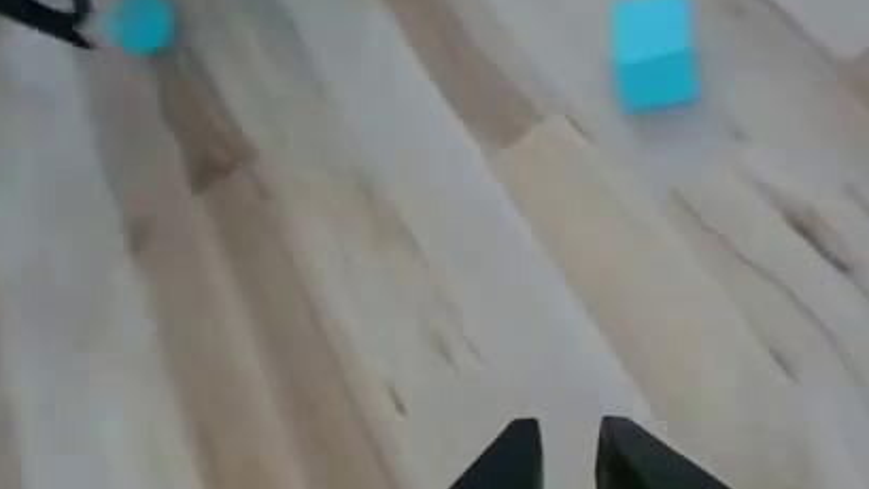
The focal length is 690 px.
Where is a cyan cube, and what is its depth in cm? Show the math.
Pixel: (651, 18)
Endpoints: (615, 55), (693, 45)
Size in pixels = sqrt((693 - 615)**2 + (55 - 45)**2) = 79 px
Real size ~ 2.8 cm
Depth = focal length * real size / size in pixels = 690 * 2.8 / 79 = 24.5 cm
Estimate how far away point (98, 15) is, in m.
0.42
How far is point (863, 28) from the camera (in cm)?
26.3
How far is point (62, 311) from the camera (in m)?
0.35
